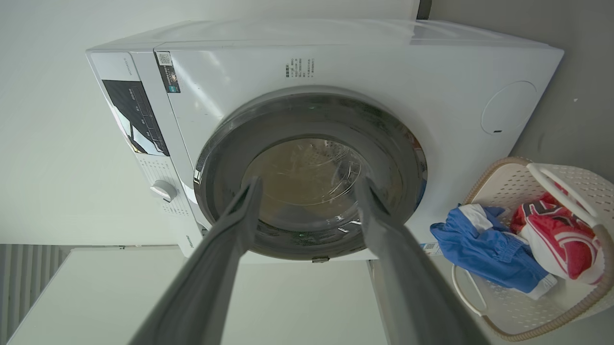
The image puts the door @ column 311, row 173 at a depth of 574 mm.
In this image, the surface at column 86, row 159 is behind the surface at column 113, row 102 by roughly 1019 mm.
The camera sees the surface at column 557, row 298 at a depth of 428 mm.
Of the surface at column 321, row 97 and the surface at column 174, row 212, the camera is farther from the surface at column 174, row 212.
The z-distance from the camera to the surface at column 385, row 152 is 444 mm.
